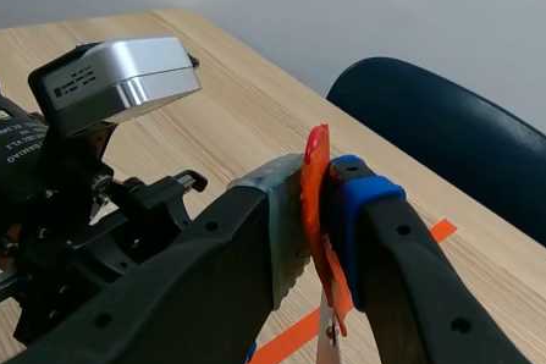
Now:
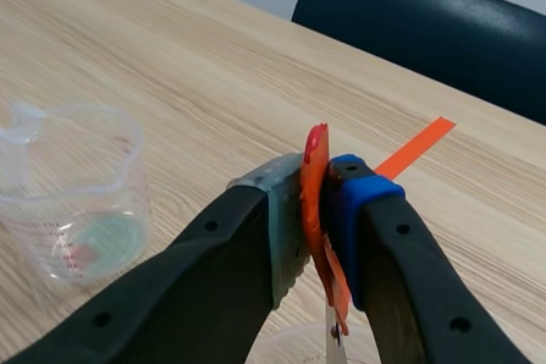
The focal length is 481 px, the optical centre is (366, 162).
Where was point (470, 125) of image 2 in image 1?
[470, 231]
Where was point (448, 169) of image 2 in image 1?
hidden
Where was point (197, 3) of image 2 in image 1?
[245, 67]
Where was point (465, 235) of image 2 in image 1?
hidden
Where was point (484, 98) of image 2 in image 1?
[486, 201]
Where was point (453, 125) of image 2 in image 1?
[455, 228]
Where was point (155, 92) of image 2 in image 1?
[200, 157]
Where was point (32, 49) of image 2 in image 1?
hidden
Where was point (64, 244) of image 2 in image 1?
hidden
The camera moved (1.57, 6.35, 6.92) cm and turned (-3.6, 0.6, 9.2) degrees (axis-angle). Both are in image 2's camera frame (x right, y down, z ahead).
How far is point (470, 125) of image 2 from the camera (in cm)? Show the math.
In image 1: (470, 231)
Lens distortion: small
Corrected for the turn = (470, 231) rotated by (3.6, -0.6, -9.2) degrees = (471, 183)
Disparity in y = 183 - 125 = 58 px
Pixels from centre = 183 - 162 = 21 px
Depth = (focal length * move down - pixels from centre * move ahead) / disparity = (481 * 6.35 - 21 * 6.92) / 58 = (3054.35 - 145.32) / 58 = 2909.03 / 58 = 50.2 cm
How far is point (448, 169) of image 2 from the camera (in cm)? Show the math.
In image 1: hidden, so can't triangulate
Depth ~ 43.5 cm
